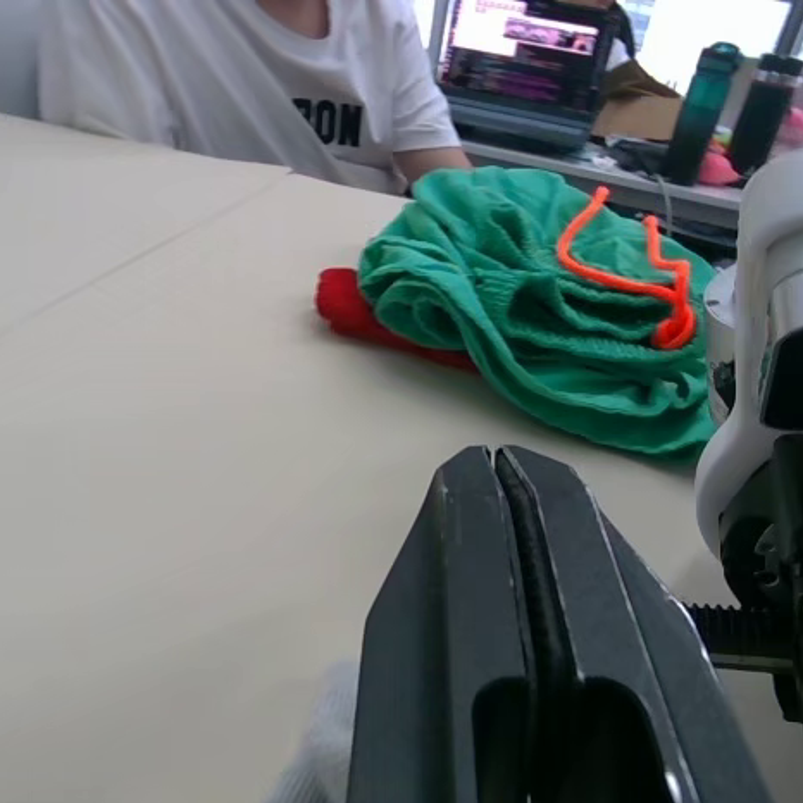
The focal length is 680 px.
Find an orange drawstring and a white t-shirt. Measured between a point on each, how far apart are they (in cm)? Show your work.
Orange drawstring: at (674, 331), depth ≈ 31.6 cm
White t-shirt: at (197, 76), depth ≈ 76.5 cm
Gap in the image plane ≈ 50.8 cm
Depth gap = 76.5 - 31.6 = 44.9 cm
Straight-line distance = sqrt(gap in the image plane^2 + depth gap^2) = sqrt(50.8^2 + 44.9^2) = 67.8 cm
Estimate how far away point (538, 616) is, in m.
0.063
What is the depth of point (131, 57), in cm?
76.5
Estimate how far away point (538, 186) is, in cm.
43.4
